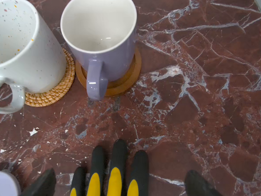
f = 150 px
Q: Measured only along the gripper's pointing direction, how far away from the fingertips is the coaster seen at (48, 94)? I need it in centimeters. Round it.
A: 15 centimeters in the pointing direction.
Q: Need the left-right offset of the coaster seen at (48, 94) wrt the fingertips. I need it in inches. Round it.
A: Best guess: 4 inches left.
